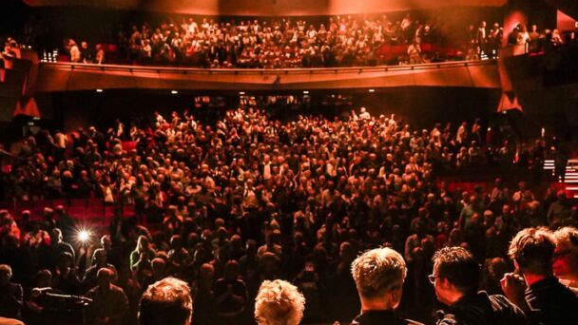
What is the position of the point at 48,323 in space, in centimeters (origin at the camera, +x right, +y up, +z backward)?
(-278, -188, -620)

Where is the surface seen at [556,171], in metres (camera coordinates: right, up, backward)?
(6.14, -0.23, -12.16)

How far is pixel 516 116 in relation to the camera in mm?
15908

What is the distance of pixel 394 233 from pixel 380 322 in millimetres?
5407

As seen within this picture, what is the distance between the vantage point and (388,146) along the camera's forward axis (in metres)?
12.7

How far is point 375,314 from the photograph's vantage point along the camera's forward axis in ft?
6.99

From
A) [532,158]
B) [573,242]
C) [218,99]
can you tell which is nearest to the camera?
[573,242]

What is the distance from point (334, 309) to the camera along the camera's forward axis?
20.3 feet

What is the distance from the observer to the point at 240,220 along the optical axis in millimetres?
8266

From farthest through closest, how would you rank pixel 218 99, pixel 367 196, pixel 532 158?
pixel 218 99 > pixel 532 158 > pixel 367 196

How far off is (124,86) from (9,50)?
11.0ft

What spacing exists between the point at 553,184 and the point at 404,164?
3.14 metres

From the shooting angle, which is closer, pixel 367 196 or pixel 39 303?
pixel 39 303

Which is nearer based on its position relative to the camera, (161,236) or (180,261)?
(180,261)

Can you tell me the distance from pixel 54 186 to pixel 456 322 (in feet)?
33.6

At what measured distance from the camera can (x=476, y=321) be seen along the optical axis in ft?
6.91

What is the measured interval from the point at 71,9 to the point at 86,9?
0.47 meters

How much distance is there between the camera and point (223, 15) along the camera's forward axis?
2013 centimetres

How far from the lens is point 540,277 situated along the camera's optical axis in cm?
223

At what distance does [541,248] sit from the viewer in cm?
223

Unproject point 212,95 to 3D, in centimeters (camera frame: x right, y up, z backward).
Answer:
(-260, 225, -1885)

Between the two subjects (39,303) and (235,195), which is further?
(235,195)

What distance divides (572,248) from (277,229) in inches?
184
